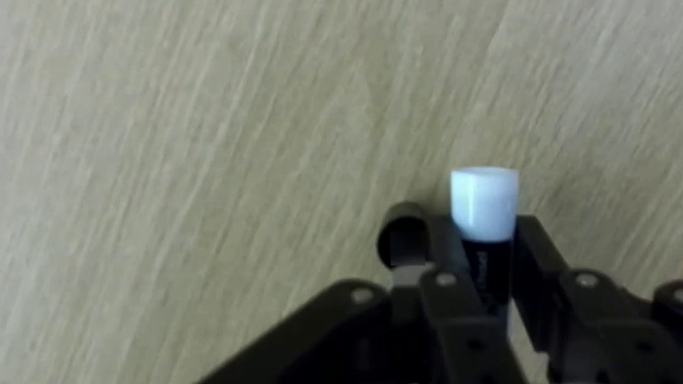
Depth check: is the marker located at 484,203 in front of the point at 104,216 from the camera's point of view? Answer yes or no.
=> Yes
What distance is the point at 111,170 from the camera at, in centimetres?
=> ~20.2 centimetres
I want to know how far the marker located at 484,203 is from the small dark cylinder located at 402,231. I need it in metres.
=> ~0.032 metres
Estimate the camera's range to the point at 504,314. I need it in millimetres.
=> ~162 millimetres
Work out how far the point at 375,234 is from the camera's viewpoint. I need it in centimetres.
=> ~19.9 centimetres
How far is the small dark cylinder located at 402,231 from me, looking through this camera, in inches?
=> ~7.1 inches
